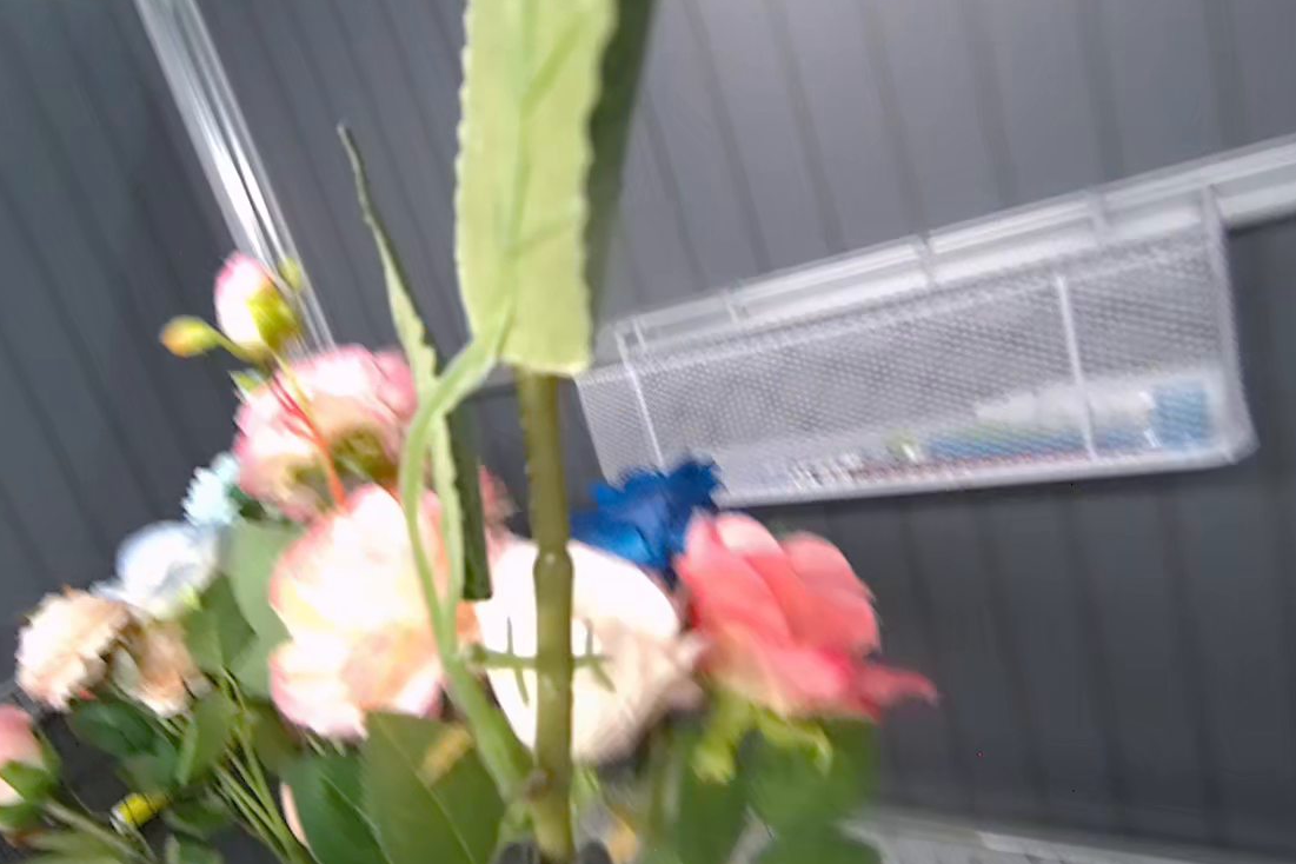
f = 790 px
Should the photographer's focus distance for the pale blue-white rose at (170, 556) be set nearer or farther compared with that for the peach rose at (351, 389)? farther
Suppose the picture is rotated 270 degrees clockwise. Is the pale blue-white rose at (170, 556) then in the top or bottom half? bottom
